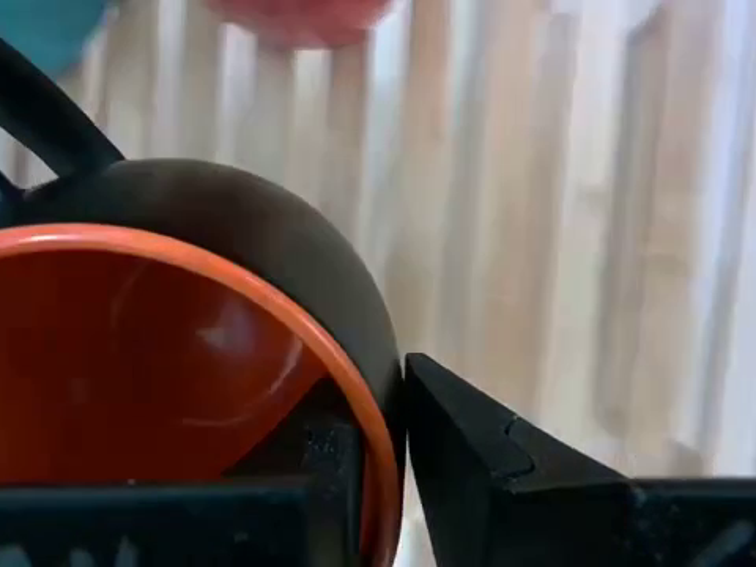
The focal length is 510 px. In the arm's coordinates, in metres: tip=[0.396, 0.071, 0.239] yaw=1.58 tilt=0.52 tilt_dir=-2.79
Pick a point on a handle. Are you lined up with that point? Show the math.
Handle: at (3, 111)
Where the gripper would land: (385, 377)
Error right in the image ≈ -0.063 m
Error up in the image ≈ 0.048 m
Image right, in the arm's axes = (cos(yaw), sin(yaw)) = (cos(1.58), sin(1.58)) = (-0.009, 1.000)
Image up, in the arm's axes = (-sin(yaw), cos(yaw)) = (-1.000, -0.009)
Move = error right × image right + error up × image up = -0.063 × (-0.009, 1.000) + 0.048 × (-1.000, -0.009) = (-0.047, -0.063) m
New position = tip + move = (0.396, 0.071) + (-0.047, -0.063) = (0.349, 0.008) m
Distance to move = √((-0.047)² + (-0.063)²) = 0.079 m
Lined up (within 0.02 m)? 0.079 ≥ 0.02, so no
